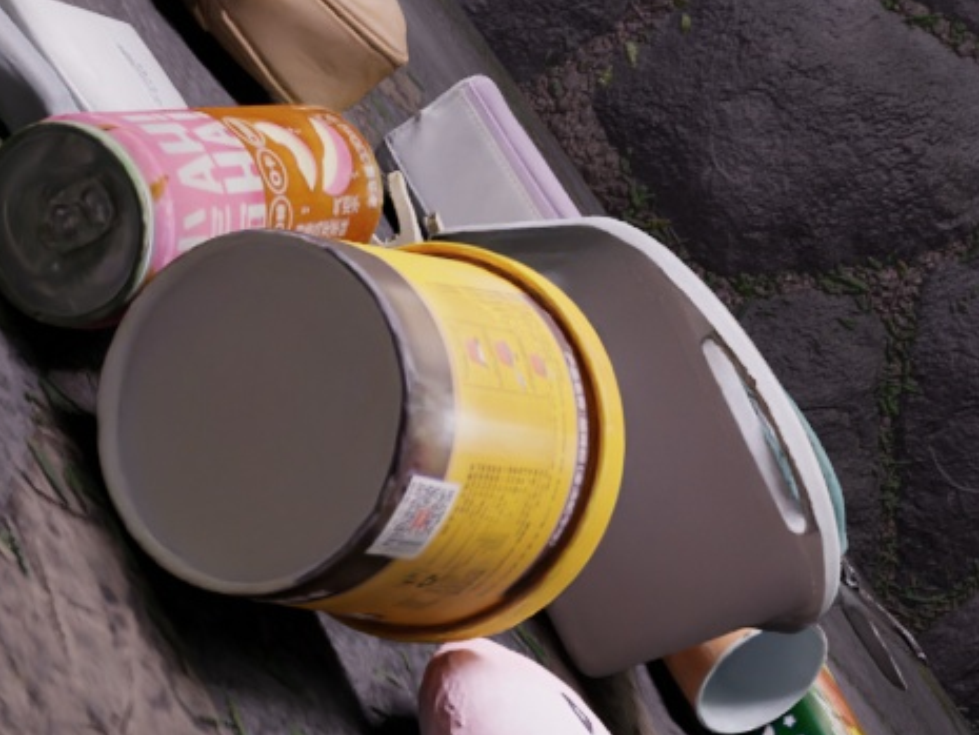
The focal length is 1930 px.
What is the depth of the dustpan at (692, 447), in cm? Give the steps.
Edges: (594, 216), (715, 638)
Actual size ≈ 20.2 cm
Size in pixels = sqrt((715 - 594)^2 + (638 - 216)^2) = 439 px
Distance from the camera = focal length * actual size / size in pixels = 1930 * 20.2 / 439 = 88.8 cm
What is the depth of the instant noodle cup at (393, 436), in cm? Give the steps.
Edges: (97, 436), (625, 436)
Actual size ≈ 14.5 cm
Size in pixels = 625 - 97 = 528 px
Distance from the camera = focal length * actual size / size in pixels = 1930 * 14.5 / 528 = 53.0 cm
